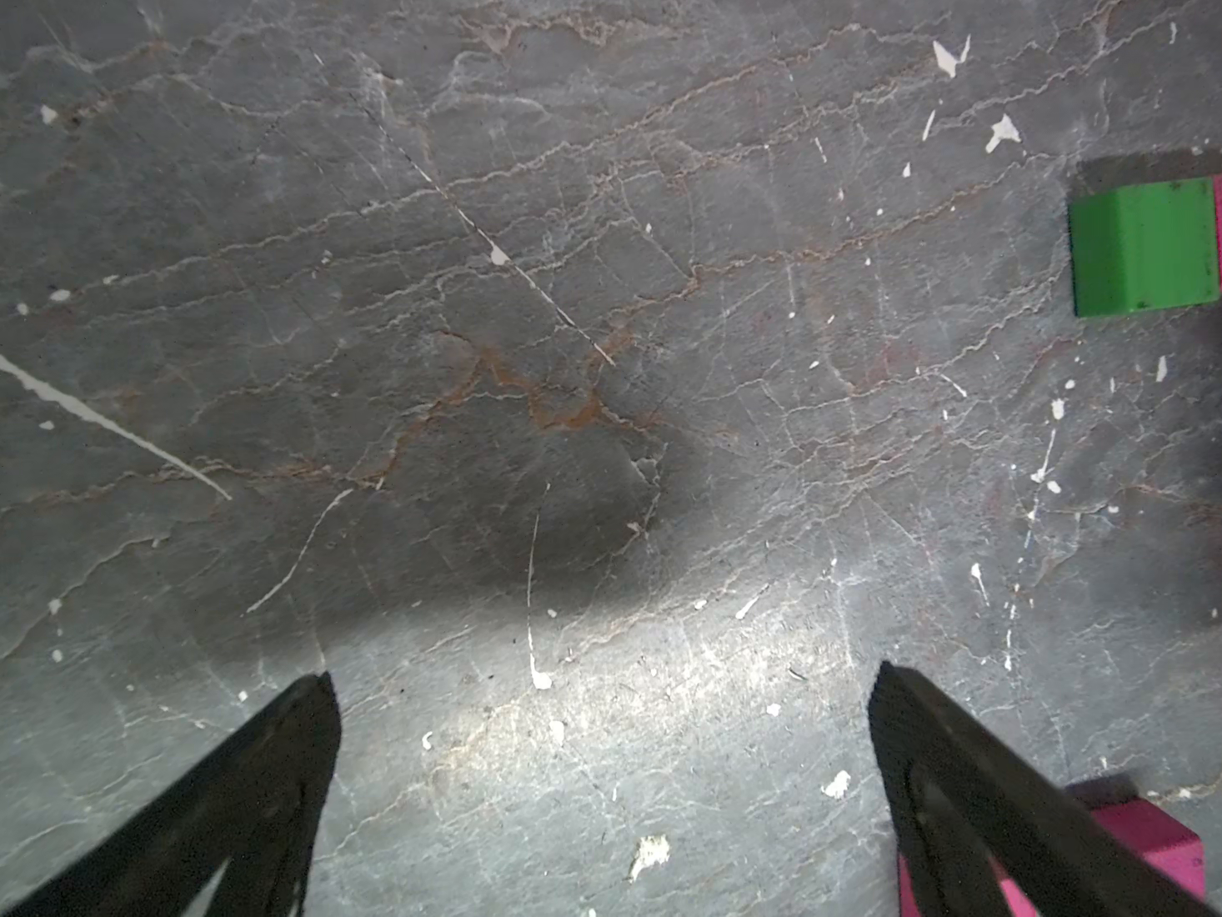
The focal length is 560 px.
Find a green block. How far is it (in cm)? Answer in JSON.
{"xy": [1144, 241], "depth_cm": 14.3}
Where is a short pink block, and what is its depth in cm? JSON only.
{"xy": [1144, 828], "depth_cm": 15.3}
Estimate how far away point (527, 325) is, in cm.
13.2
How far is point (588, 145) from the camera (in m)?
0.133
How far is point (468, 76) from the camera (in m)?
0.129
